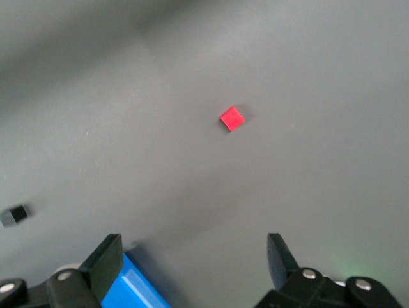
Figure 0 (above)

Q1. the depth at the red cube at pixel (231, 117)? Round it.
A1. 52 cm.

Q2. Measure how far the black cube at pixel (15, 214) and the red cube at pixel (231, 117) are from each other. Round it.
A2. 57 cm.

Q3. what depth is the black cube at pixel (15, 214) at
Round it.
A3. 60 cm.

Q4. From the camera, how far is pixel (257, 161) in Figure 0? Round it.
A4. 56 cm.

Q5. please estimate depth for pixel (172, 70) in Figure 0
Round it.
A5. 51 cm.

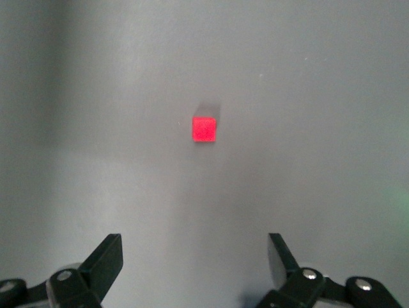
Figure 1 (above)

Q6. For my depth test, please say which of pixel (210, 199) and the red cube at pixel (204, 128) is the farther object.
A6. Pixel (210, 199).

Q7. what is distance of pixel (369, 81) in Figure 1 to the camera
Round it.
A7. 46 cm.

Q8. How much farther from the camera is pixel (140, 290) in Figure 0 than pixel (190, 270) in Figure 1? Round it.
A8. 9 cm.

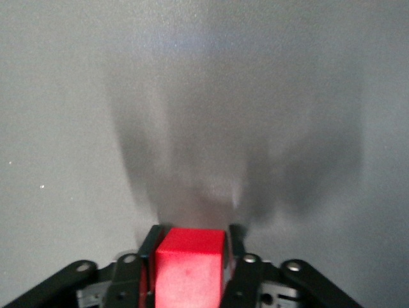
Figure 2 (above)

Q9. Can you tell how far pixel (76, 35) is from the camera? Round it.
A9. 13 cm.

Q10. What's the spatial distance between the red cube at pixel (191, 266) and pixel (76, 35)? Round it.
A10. 14 cm.

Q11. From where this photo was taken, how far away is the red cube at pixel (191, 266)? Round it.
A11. 13 cm.

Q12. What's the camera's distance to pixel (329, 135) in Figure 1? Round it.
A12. 48 cm.

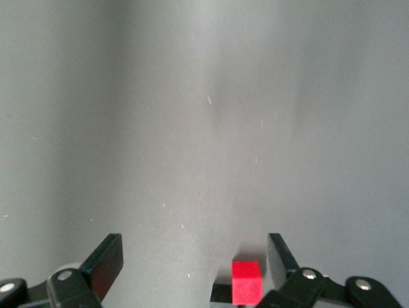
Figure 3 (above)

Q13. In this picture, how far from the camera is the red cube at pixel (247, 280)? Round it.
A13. 30 cm.

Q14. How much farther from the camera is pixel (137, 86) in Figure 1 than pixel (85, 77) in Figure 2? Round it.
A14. 27 cm.

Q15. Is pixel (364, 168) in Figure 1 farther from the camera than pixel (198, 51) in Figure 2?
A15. Yep.

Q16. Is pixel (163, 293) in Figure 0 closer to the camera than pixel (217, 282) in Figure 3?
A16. Nope.

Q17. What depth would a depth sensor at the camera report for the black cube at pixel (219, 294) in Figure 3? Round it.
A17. 32 cm.

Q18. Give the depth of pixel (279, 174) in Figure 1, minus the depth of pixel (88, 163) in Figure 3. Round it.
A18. 16 cm.

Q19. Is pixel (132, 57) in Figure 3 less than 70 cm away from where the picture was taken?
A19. Yep.

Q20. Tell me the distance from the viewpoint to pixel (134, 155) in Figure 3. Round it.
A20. 32 cm.

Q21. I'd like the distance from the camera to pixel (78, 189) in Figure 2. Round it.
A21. 16 cm.

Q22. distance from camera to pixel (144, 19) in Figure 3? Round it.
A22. 30 cm.

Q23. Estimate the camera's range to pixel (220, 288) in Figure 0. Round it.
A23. 65 cm.

